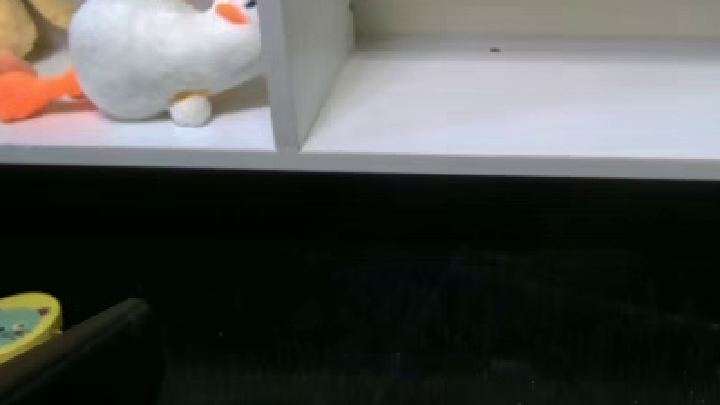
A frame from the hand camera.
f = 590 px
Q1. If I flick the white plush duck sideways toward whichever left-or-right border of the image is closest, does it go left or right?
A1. left

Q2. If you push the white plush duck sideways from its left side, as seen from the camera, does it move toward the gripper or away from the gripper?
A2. toward the gripper

